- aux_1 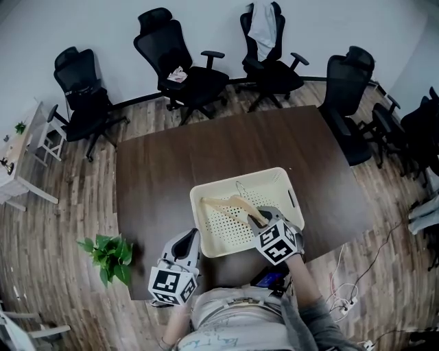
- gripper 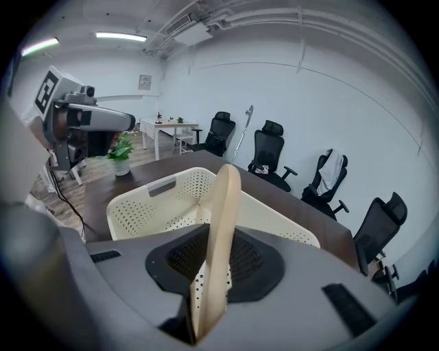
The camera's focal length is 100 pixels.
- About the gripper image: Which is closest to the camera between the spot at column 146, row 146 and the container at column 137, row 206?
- the container at column 137, row 206
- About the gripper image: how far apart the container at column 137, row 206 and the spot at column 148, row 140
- approx. 3.54 m
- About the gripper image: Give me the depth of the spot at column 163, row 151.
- approx. 2.39 m
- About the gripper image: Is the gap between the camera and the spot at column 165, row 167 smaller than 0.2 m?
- no
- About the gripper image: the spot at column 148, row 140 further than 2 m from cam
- yes
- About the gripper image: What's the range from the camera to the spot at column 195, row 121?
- approx. 2.49 m
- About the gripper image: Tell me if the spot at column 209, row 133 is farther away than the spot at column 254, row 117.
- yes
